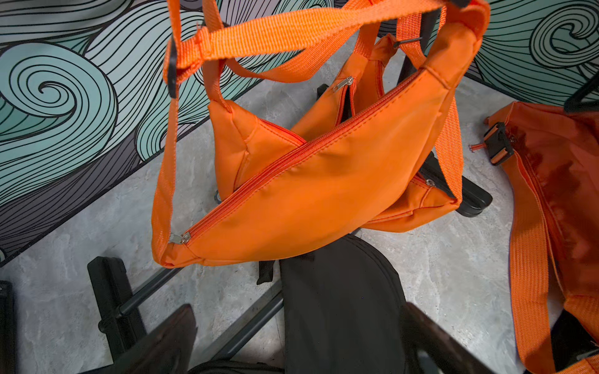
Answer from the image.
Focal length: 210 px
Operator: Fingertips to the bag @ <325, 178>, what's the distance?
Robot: It measures 122 millimetres.
